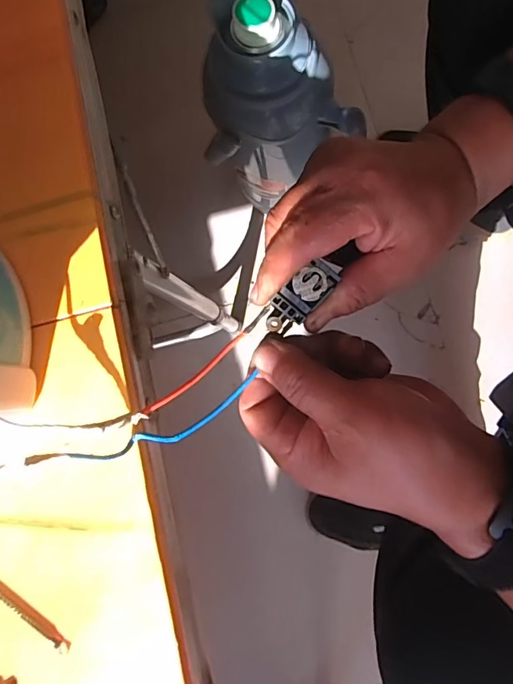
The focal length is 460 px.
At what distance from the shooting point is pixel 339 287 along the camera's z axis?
0.768 ft

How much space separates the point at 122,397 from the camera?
0.25 metres

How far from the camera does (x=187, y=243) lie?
2.576 ft

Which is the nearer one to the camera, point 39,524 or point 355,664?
point 39,524

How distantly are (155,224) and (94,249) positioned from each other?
552 mm

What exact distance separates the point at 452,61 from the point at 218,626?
0.84 meters

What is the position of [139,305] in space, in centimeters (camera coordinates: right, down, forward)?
(-6.4, -2.6, 27.6)

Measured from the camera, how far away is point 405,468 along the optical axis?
8.65 inches

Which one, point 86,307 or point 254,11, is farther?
point 254,11

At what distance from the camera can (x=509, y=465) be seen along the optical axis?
0.766 feet

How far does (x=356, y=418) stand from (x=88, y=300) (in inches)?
5.83

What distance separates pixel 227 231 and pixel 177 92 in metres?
0.29

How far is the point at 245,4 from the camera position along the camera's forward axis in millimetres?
376

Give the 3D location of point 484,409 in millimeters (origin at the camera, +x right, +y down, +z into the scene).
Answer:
(370, 96, 729)

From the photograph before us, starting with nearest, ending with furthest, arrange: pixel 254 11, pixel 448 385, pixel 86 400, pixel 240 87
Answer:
1. pixel 86 400
2. pixel 254 11
3. pixel 240 87
4. pixel 448 385

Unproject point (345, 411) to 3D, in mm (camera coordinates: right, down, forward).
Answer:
(44, 28, 219)

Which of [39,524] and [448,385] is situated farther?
[448,385]

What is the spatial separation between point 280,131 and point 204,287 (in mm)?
333

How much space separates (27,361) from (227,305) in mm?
542

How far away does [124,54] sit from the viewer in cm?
81.6

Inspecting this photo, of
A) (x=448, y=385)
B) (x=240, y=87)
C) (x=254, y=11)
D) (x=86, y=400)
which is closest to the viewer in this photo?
(x=86, y=400)

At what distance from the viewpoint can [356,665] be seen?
796 millimetres

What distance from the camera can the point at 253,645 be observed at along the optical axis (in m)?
0.81
